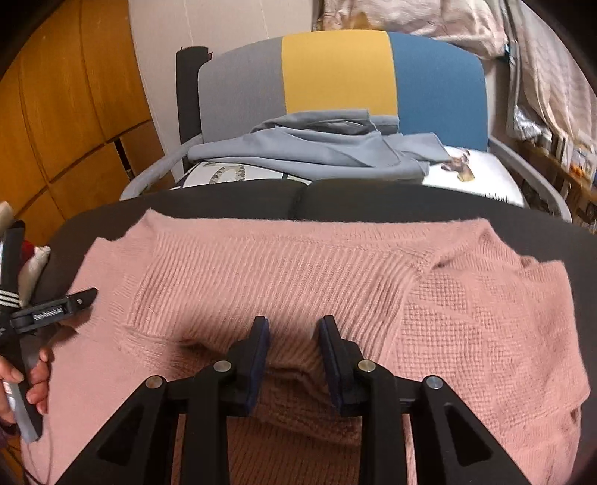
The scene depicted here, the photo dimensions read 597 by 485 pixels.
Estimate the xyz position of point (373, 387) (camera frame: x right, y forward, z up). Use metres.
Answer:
(0.027, 0.065, -0.042)

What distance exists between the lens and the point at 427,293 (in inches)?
5.05

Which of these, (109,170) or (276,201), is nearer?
(276,201)

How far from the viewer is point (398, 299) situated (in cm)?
12.1

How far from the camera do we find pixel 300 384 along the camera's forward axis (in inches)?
4.28

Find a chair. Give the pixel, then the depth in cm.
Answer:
[335, 75], 56.6 cm

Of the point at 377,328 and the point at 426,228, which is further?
the point at 426,228

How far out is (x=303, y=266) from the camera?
0.470 ft

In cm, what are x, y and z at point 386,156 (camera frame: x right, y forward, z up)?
(23.5, 50.6, 26.2)

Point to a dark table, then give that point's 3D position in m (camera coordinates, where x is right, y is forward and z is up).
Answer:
[373,201], at (0.098, 0.264, 0.072)

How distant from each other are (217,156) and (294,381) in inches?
28.17

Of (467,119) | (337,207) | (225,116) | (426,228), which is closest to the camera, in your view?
(426,228)

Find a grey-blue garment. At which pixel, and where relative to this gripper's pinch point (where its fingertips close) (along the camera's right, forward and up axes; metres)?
(317,149), offset (0.062, 0.420, 0.327)

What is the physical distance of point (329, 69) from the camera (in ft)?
1.831

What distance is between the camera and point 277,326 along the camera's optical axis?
12.5cm

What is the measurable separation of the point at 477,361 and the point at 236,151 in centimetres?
71.8

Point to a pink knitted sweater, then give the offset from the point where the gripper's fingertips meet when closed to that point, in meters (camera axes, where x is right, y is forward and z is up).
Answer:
(298, 269), offset (0.002, 0.013, 0.031)

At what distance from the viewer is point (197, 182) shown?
0.599m

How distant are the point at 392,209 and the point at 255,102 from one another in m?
0.724

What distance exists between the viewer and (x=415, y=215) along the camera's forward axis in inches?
9.36

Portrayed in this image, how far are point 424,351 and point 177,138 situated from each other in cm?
148.9
